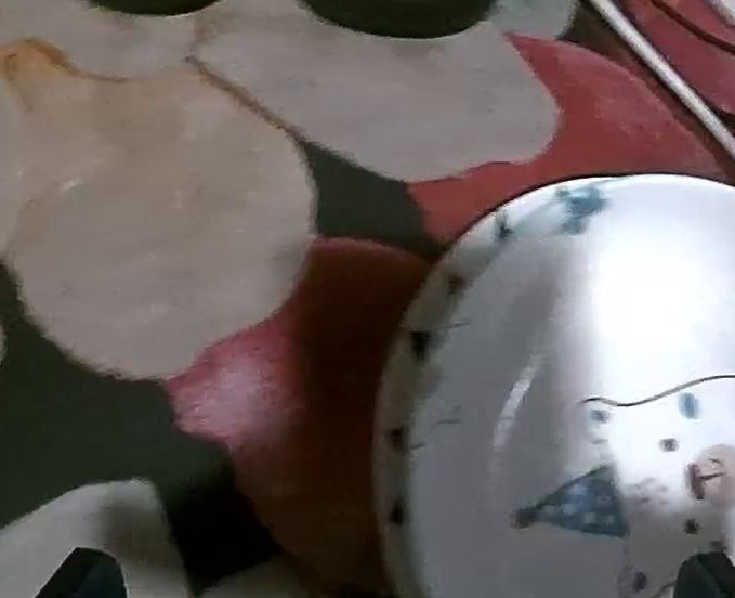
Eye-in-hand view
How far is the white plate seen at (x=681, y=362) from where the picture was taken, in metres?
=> 0.189 metres
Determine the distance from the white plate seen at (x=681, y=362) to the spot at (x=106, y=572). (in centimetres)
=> 16.9 centimetres
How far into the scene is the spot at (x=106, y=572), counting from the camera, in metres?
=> 0.100 metres
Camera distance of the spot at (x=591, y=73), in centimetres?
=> 27.5 centimetres
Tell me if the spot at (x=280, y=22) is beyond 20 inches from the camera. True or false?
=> false
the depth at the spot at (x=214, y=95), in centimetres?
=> 23.6 centimetres
